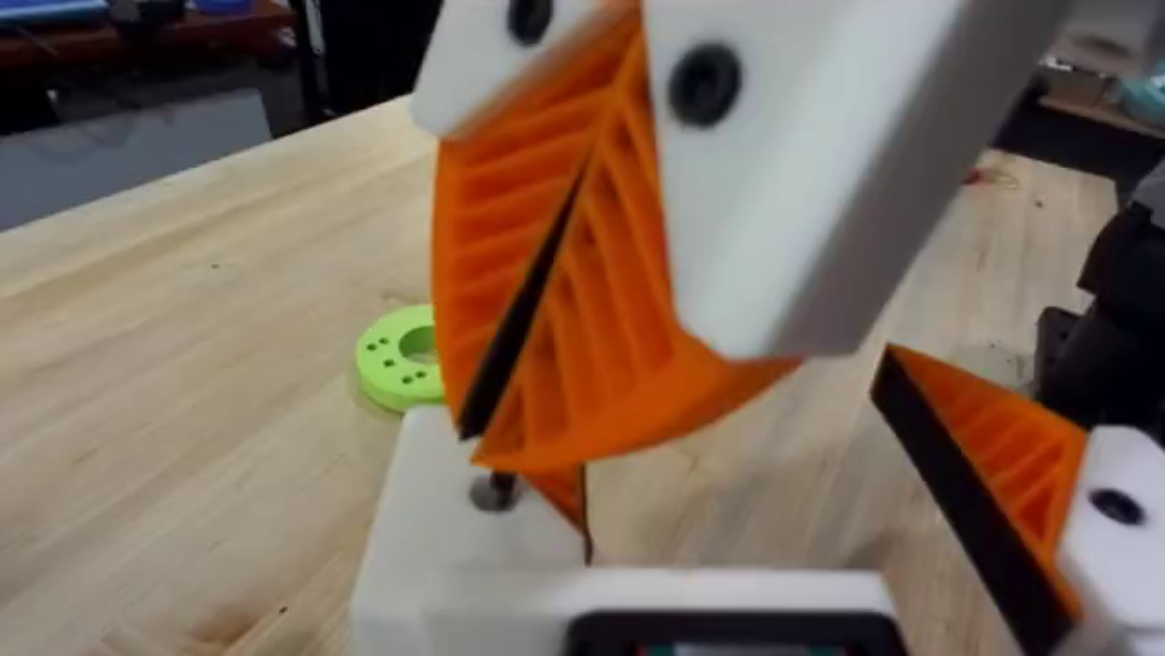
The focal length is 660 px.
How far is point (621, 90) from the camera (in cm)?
8.8
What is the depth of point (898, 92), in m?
0.062
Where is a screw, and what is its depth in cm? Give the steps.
Position in the image: (492, 491)
Edges: (470, 490), (521, 495)
Size in pixels = √((521 − 470)² + (495 − 490)²) = 51 px
True size ≈ 1.0 cm
Distance = focal length × true size ÷ size in pixels = 660 × 1.0 ÷ 51 = 12.9 cm
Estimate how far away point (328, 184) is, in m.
0.611
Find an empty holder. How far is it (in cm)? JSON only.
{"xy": [446, 545], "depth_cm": 11.2}
